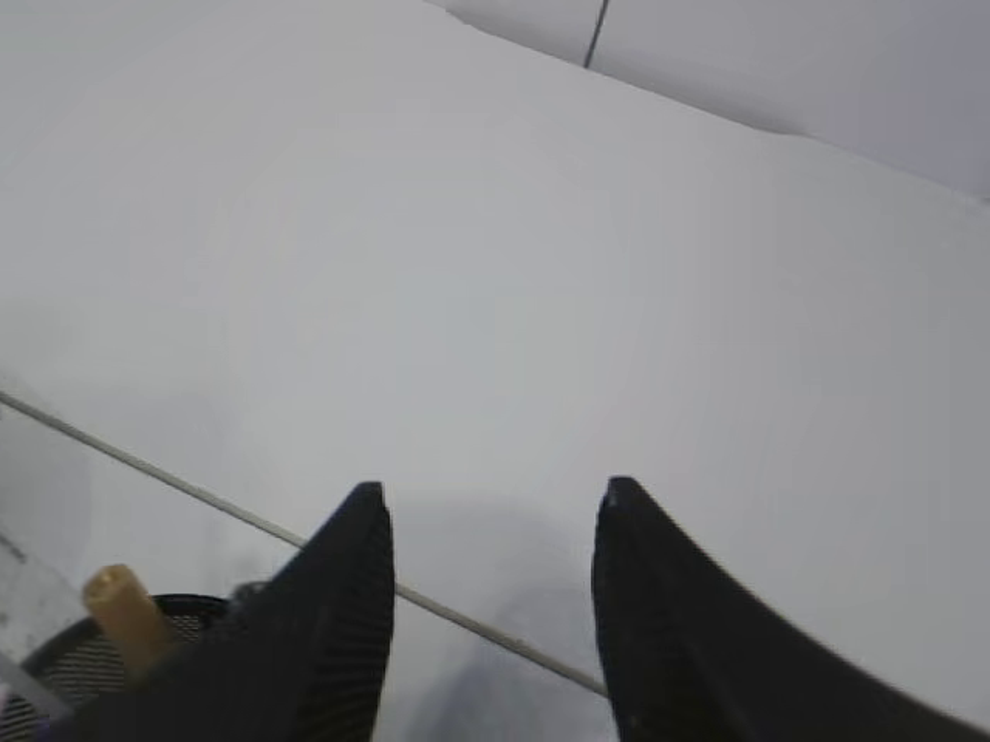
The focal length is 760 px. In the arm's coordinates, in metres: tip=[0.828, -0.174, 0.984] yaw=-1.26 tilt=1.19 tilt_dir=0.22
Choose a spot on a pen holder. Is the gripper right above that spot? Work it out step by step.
Pen holder: pixel (78, 657)
Spot straight below the gripper: below the image
Offset right in the image ≈ -0.083 m
Offset up in the image ≈ 0.013 m
Image right, in the arm's axes = (cos(yaw), sin(yaw)) = (cos(-1.26), sin(-1.26)) = (0.306, -0.952)
Image up, in the arm's axes = (-sin(yaw), cos(yaw)) = (0.952, 0.306)
Move = offset right × image right + offset up × image up = -0.083 × (0.306, -0.952) + 0.013 × (0.952, 0.306) = (-0.013, 0.083) m
Target = tip + move = (0.828, -0.174) + (-0.013, 0.083) = (0.815, -0.091) m
Distance to move = √((-0.013)² + 0.083²) = 0.084 m
Lined up (within 0.02 m)? 0.084 ≥ 0.02, so no
